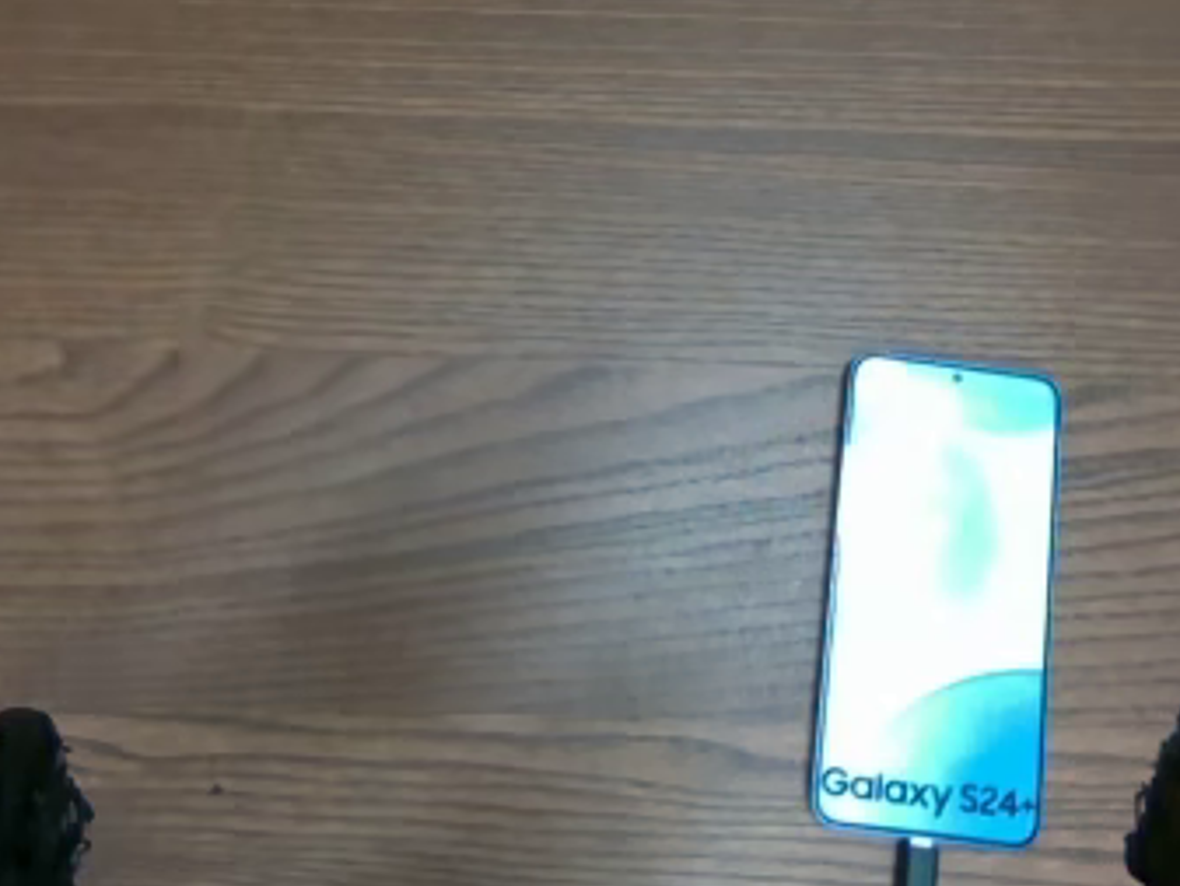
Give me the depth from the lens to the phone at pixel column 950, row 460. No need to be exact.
roughly 0.39 m

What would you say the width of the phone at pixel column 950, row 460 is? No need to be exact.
roughly 0.07 m

